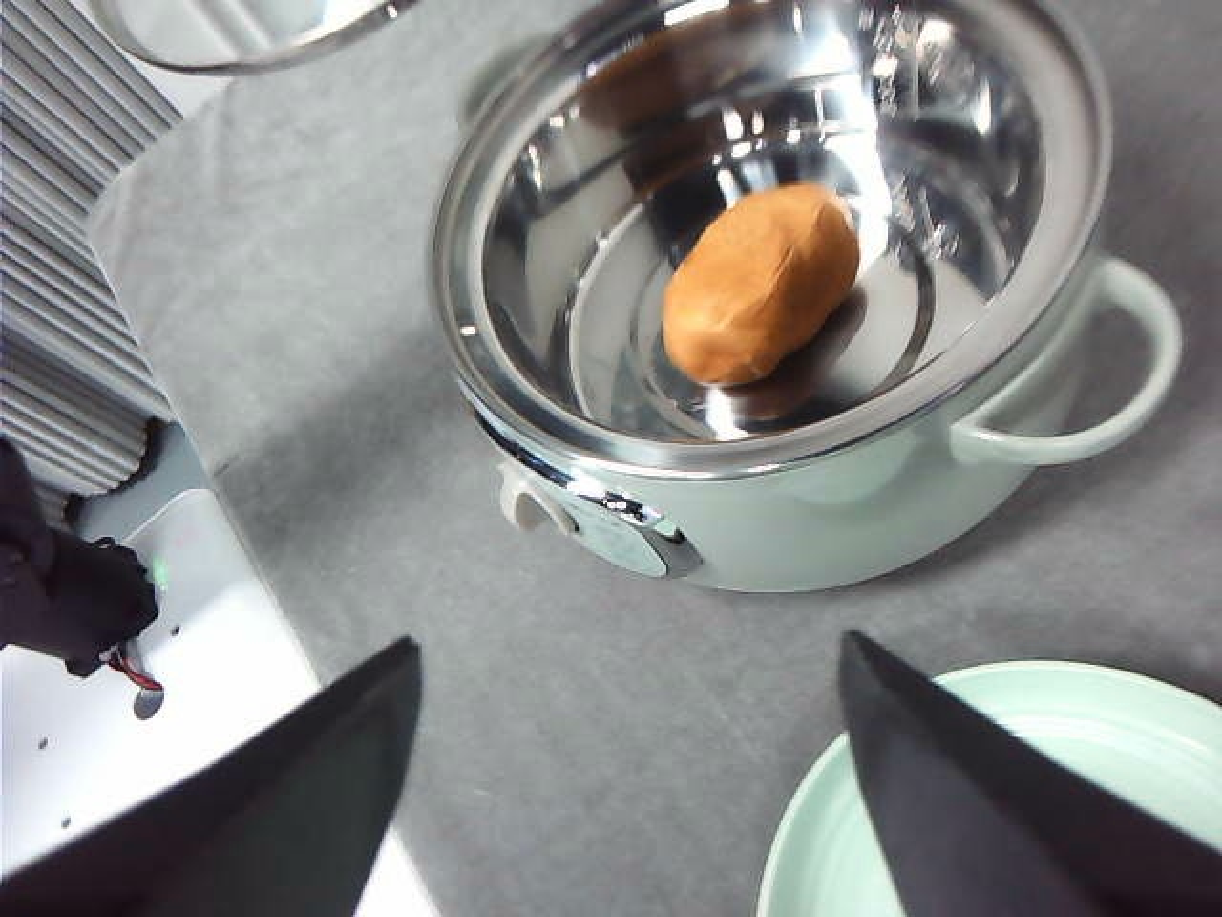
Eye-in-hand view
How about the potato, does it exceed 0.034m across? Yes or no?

Yes

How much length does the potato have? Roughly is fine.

About 0.09m, I think.

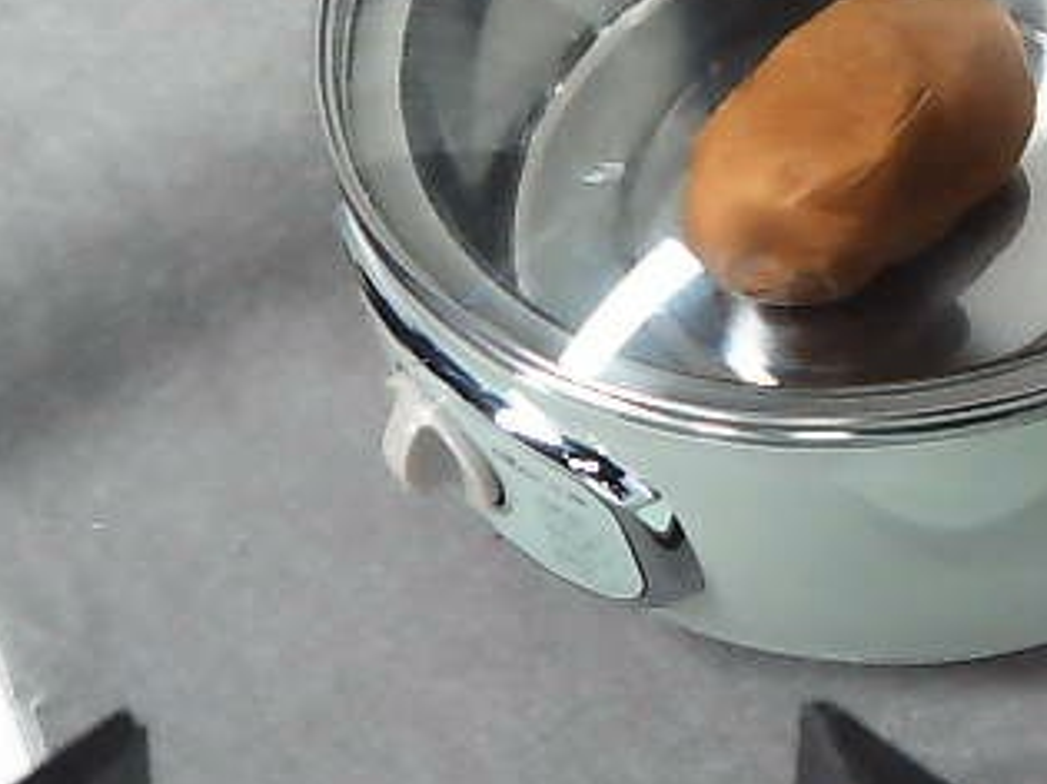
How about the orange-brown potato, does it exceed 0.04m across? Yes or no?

Yes

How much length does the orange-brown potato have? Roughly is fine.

About 0.09m, I think.

